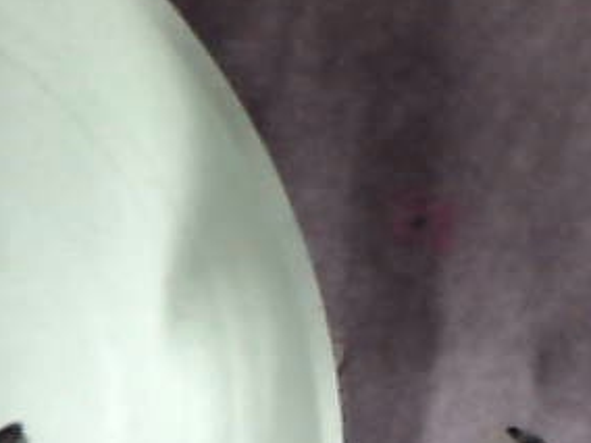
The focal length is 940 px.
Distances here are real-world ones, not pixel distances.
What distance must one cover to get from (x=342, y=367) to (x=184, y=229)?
3.6 centimetres

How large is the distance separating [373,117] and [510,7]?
2.7 cm

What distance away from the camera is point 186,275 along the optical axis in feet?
0.499

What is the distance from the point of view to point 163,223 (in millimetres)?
152

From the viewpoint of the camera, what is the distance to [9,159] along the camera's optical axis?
15.9cm

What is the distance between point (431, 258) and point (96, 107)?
59 mm

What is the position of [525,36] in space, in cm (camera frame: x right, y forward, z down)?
(3.5, 14.6, -2.8)

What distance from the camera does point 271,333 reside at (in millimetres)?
145

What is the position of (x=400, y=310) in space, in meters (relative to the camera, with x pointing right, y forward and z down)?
(0.018, 0.156, 0.015)

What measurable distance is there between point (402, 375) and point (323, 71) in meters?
0.052

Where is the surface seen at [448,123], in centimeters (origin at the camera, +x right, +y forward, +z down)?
(2.4, 15.0, -1.5)

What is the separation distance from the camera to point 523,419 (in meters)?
0.154

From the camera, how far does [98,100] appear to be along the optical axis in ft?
0.490

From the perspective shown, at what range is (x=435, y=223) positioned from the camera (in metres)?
0.153

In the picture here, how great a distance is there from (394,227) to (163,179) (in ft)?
0.126

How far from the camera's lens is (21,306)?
165 millimetres

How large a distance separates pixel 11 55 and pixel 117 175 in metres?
0.026

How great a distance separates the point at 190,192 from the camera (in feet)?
0.484
